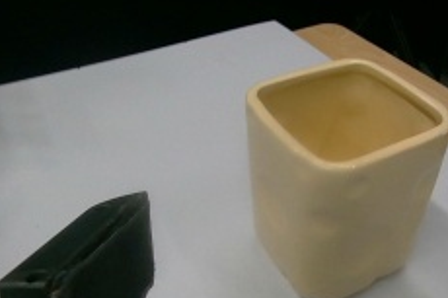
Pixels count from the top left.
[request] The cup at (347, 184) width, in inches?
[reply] 3.9 inches.
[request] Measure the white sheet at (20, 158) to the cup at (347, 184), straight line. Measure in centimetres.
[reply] 30.0 centimetres.
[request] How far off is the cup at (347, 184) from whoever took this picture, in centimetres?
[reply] 17.9 centimetres.
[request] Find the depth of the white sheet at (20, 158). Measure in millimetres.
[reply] 349 millimetres.
